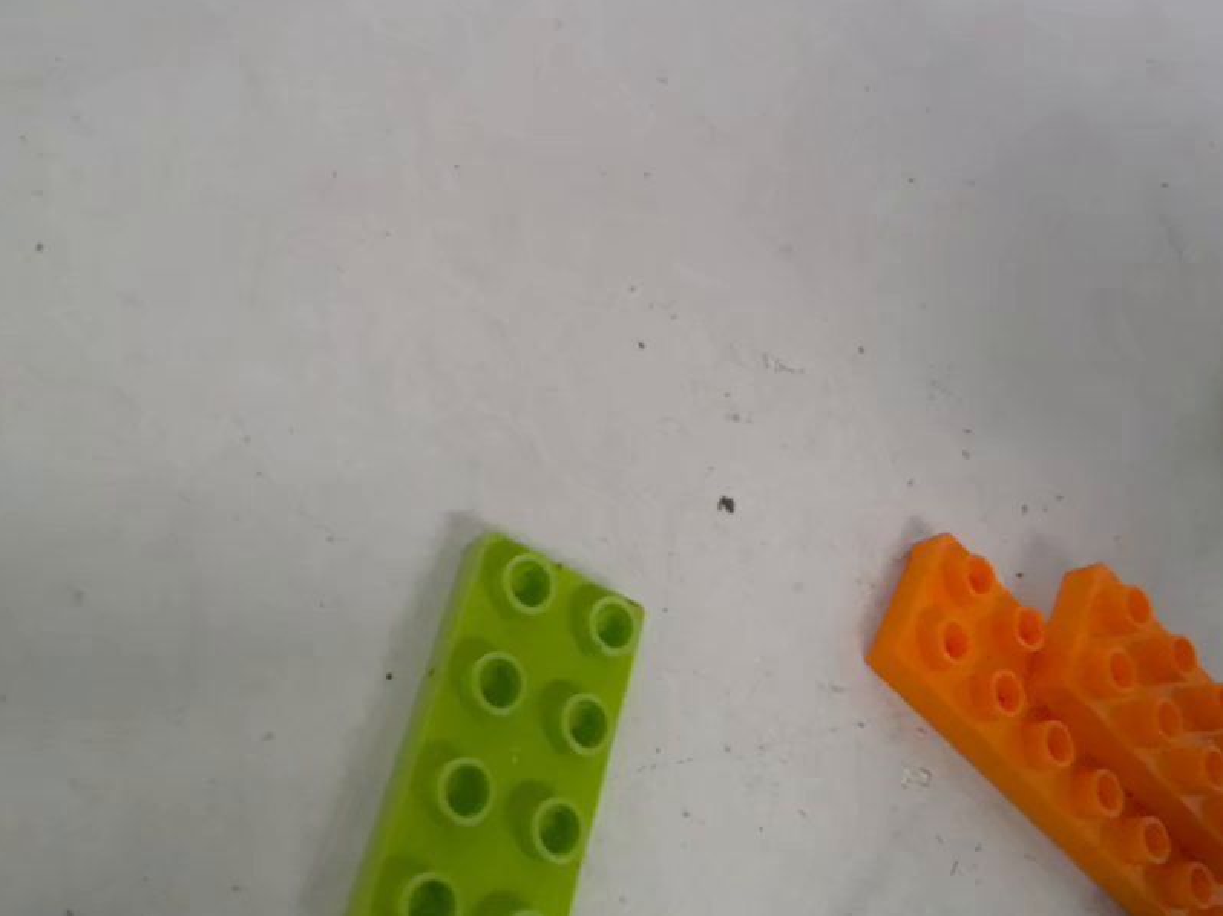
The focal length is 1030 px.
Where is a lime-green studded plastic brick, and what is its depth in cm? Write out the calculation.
Location: (489, 809)
Opposite edges: (407, 737), (598, 800)
Size in pixels = sqrt((598 - 407)^2 + (800 - 737)^2) = 201 px
True size: about 3.2 cm
Distance from the camera = focal length * true size / size in pixels = 1030 * 3.2 / 201 = 16.4 cm
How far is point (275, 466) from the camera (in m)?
0.161
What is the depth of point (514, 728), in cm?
15.9
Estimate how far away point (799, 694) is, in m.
0.200
